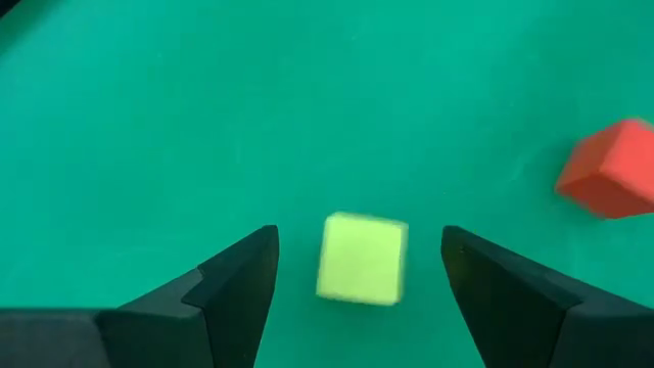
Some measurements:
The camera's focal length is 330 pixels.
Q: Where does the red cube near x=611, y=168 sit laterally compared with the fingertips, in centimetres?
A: right 10
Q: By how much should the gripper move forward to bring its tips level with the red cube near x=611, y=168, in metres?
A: 0.03
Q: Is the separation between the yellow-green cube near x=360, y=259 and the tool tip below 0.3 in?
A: no
